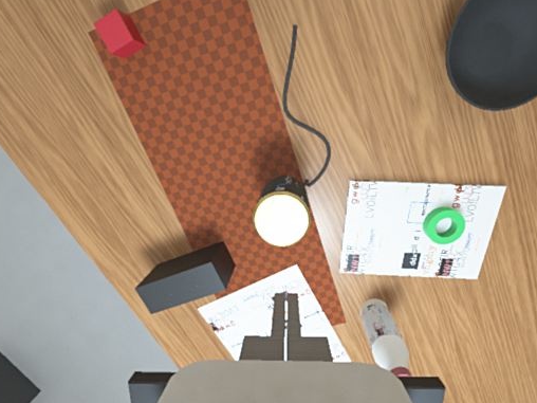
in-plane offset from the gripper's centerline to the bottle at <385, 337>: 149 mm right and 176 mm down.
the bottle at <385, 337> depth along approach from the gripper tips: 237 mm.
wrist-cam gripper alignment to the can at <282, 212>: 5 mm left and 22 mm up.
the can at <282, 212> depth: 368 mm.
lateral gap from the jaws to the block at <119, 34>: 209 mm left.
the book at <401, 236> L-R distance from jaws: 186 mm right.
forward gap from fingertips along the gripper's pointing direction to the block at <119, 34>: 258 mm.
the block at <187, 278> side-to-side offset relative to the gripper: 149 mm left.
